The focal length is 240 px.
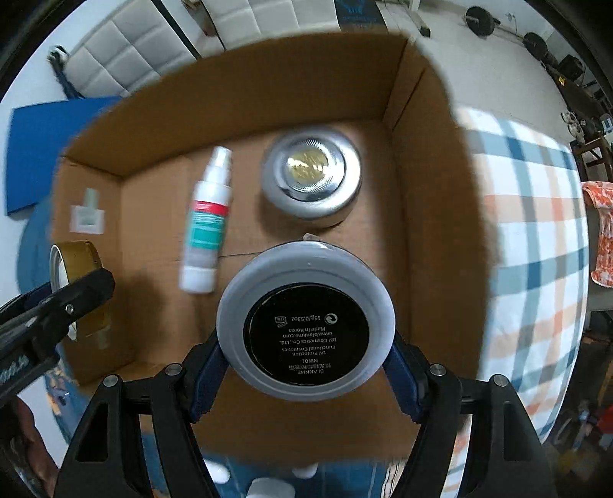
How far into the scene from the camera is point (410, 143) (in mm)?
147

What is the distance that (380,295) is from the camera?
0.271 ft

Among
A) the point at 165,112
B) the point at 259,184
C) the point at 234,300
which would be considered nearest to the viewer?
the point at 234,300

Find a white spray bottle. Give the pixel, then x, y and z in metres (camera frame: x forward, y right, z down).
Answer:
(209, 222), at (0.185, -0.080, -0.031)

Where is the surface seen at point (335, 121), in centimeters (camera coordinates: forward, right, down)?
(19.3, 2.8, -13.0)

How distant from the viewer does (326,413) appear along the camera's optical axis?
14.8cm

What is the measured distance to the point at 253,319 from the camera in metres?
0.085

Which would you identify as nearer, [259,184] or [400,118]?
[400,118]

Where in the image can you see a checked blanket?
[536, 249]

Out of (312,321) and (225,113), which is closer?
(312,321)

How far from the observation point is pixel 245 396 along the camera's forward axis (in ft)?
0.578

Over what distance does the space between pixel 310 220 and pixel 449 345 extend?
12.3cm

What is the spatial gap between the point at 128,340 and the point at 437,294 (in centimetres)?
33.1

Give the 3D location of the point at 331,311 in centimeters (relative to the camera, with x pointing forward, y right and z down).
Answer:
(8.4, 1.0, 1.9)

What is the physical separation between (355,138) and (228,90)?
0.119 metres

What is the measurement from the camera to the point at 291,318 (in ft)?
0.277

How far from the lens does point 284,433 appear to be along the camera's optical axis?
0.424ft

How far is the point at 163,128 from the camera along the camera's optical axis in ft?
0.528

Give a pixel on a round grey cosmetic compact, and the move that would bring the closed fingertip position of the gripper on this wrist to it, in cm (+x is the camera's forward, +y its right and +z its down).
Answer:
(305, 326), offset (-4.4, -0.1, -1.2)

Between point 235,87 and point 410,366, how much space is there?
198 mm

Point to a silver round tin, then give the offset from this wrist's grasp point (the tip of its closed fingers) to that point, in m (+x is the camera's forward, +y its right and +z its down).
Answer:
(311, 174), offset (0.013, 0.003, -0.090)
